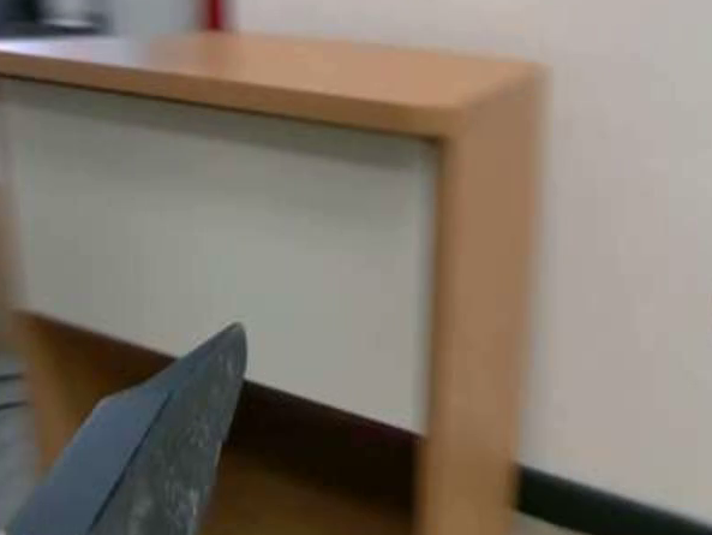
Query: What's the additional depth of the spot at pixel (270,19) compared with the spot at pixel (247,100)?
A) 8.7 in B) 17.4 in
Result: B
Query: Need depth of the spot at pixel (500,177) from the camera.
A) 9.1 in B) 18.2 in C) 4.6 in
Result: B
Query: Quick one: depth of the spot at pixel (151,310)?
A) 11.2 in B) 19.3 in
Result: B
